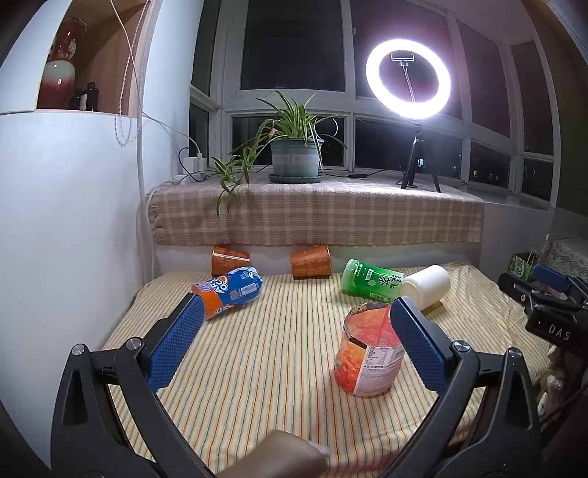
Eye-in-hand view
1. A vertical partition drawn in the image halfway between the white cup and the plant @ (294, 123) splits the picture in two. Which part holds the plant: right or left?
left
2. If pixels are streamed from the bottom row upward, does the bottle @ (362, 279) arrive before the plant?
yes
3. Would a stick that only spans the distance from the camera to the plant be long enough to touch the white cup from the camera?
yes
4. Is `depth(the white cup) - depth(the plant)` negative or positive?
negative
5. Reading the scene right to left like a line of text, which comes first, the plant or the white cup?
the white cup
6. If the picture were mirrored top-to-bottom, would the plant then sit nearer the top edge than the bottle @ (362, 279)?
no
